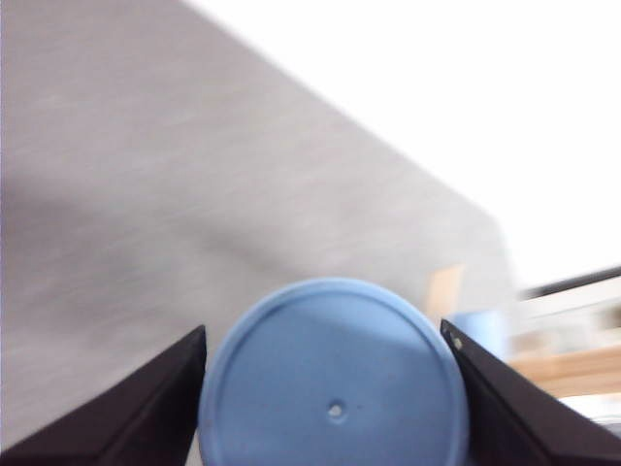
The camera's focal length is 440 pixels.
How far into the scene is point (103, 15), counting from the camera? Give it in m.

0.407

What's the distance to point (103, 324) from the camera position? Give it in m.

0.315

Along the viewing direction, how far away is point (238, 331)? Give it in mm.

93

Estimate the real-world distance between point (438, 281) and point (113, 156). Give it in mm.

522

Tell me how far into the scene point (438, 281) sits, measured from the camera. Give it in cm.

71.6

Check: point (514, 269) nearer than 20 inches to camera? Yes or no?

no

